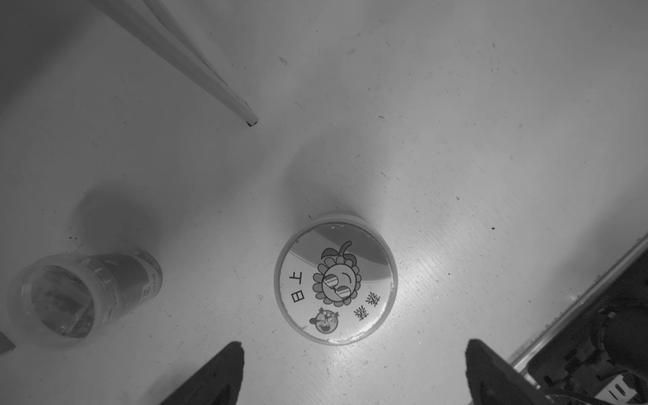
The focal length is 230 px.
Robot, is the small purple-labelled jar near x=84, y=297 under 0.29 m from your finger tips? yes
